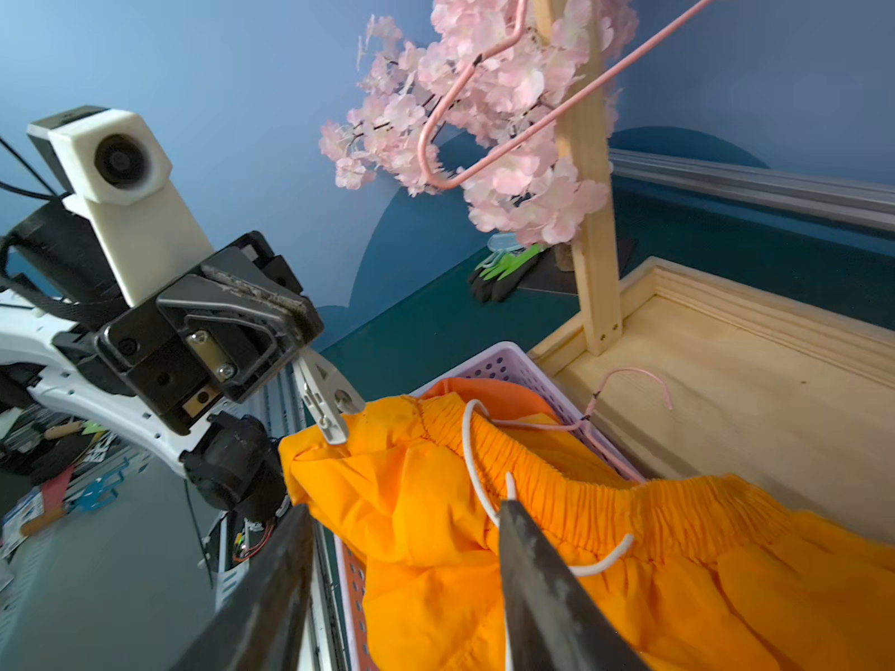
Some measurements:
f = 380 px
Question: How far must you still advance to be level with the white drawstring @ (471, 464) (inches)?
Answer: About 5.4 in, forward only.

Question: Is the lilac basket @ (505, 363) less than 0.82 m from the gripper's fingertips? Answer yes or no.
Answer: Yes

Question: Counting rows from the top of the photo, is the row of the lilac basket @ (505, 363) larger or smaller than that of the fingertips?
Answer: The row number is smaller for the lilac basket @ (505, 363).

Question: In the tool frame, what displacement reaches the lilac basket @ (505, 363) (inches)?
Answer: You'd move 5.1 in right, 6.7 in down and 12.9 in forward.

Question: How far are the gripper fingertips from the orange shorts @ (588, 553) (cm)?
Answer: 20.2 cm in a straight line.

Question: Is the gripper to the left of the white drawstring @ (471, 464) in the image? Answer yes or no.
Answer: Yes

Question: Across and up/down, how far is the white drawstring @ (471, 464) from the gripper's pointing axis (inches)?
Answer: It's 2.0 in right and 4.9 in down.

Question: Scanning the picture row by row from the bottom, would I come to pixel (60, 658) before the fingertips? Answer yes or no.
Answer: Yes.

